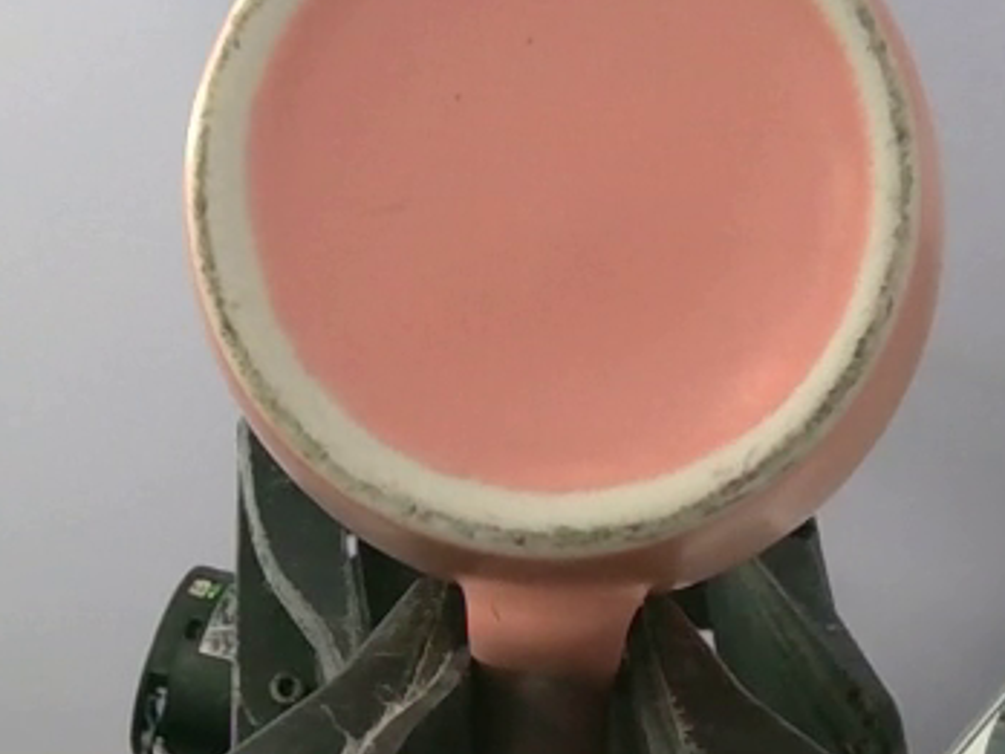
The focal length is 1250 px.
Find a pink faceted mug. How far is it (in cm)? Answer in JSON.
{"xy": [561, 183], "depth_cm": 9.3}
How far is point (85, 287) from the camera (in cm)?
63.9
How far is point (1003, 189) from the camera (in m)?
0.678
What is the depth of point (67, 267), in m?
0.636
